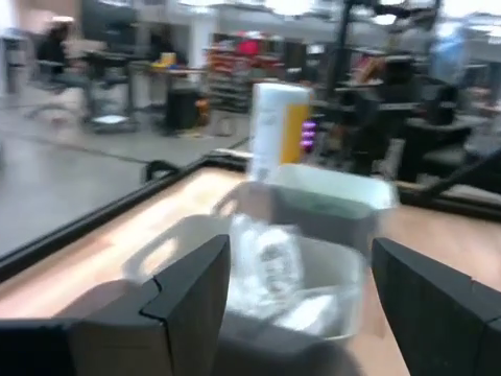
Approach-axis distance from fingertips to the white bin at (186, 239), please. 20.2 cm
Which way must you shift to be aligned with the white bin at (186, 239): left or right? Left
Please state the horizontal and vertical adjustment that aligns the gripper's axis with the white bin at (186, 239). 9.5 cm to the left, then 10.5 cm down
